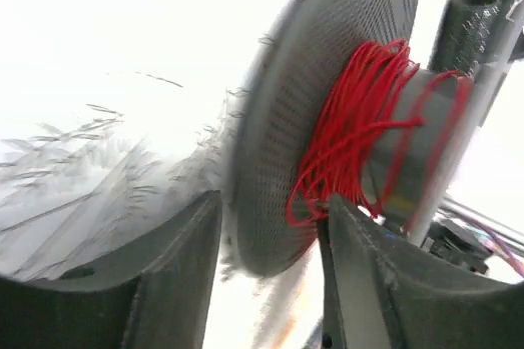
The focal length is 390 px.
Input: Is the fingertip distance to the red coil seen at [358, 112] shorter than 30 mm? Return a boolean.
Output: false
